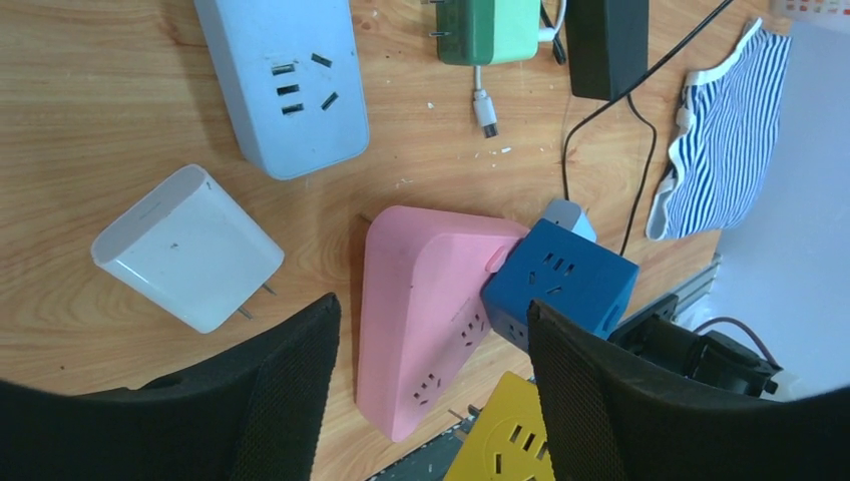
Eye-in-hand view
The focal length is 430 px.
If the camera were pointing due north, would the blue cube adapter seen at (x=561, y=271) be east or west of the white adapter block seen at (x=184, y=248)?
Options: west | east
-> east
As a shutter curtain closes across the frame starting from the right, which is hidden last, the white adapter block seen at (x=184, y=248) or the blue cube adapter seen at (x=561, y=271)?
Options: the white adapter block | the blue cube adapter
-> the white adapter block
